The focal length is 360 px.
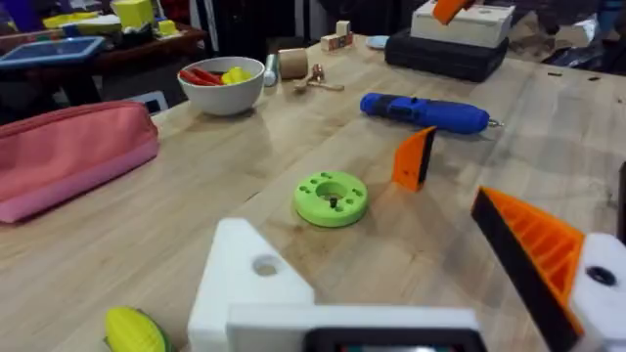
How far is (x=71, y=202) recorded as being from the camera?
1.527 feet

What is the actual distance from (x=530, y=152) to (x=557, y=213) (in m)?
0.14

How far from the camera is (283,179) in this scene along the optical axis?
49.0 cm

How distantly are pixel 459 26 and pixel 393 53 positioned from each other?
0.470 ft

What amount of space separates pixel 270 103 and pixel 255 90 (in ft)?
0.22

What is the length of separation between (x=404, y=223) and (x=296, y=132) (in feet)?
0.85

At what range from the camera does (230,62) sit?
69.7cm

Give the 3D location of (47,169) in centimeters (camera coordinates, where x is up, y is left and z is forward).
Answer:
(1.3, 33.2, 45.0)

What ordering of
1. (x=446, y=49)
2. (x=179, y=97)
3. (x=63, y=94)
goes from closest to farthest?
1. (x=446, y=49)
2. (x=63, y=94)
3. (x=179, y=97)

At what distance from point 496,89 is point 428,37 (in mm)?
197

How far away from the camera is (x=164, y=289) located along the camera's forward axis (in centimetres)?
35.0

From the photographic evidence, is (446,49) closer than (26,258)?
No

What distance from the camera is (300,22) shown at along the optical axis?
307.0 centimetres

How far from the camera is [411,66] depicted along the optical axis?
81.1cm

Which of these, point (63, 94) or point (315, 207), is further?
point (63, 94)

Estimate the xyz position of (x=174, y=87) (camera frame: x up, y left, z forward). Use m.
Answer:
(0.771, 1.137, 2.984)

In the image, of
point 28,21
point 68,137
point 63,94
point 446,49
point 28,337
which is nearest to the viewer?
point 28,337

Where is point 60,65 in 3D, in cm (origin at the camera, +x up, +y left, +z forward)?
(39.0, 85.2, 121.2)

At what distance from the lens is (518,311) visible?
0.32 metres

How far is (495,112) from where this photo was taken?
62.8 cm

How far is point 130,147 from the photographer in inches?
20.07

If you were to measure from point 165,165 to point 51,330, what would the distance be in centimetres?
26.2

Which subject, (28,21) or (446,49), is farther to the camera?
(28,21)
